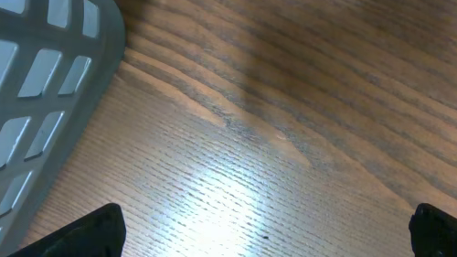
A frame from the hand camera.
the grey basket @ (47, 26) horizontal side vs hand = Left.
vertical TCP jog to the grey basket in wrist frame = Up by 5.3 cm.
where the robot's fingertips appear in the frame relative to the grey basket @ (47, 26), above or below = Below.
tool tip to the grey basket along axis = 5.2 cm.
